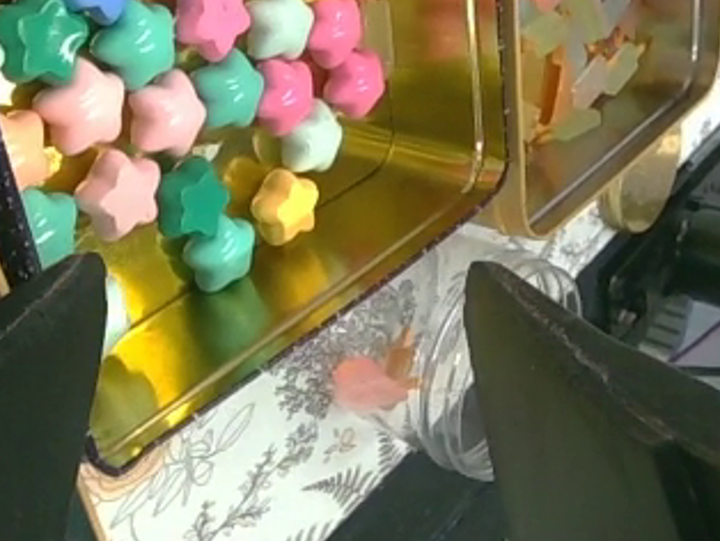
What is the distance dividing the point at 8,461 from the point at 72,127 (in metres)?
0.126

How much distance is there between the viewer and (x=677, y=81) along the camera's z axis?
17.27 inches

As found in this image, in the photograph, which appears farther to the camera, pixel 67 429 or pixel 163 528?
pixel 163 528

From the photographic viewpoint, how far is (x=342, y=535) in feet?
1.279

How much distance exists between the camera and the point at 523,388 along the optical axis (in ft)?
0.387

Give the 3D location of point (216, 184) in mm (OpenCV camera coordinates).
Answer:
(-41, -24, 251)

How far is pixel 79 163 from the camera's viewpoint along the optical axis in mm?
231

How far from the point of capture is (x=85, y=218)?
0.234 metres

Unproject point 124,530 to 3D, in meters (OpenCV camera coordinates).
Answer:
(-0.075, 0.082, 0.289)

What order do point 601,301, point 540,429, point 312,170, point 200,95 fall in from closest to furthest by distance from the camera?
point 540,429 < point 200,95 < point 312,170 < point 601,301

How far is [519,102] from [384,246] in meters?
0.066

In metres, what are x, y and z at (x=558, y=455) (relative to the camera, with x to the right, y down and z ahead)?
(0.022, 0.020, 0.104)

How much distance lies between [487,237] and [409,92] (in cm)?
11.8

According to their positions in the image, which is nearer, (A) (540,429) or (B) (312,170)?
(A) (540,429)

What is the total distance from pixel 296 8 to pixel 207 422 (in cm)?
14.0

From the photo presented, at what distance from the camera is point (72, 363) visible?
131 millimetres

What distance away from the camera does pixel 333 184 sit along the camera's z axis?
309 millimetres

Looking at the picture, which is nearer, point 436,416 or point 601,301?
point 436,416

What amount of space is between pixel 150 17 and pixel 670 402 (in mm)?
172

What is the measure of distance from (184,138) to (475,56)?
10.4cm

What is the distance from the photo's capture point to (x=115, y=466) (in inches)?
8.07

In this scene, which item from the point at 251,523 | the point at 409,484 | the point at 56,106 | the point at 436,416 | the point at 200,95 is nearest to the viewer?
the point at 56,106

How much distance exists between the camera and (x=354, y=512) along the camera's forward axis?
0.393 m
